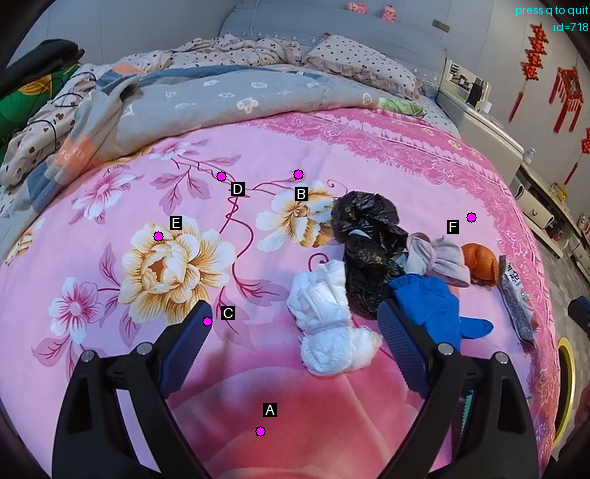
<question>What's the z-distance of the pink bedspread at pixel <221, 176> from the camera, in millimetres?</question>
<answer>255</answer>
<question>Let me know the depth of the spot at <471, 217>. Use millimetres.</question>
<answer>273</answer>
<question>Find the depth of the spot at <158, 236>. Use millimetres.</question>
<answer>187</answer>
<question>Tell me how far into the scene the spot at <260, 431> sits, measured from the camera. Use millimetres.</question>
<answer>99</answer>
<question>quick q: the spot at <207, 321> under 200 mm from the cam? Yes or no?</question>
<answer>yes</answer>
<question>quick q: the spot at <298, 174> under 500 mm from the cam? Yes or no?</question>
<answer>yes</answer>
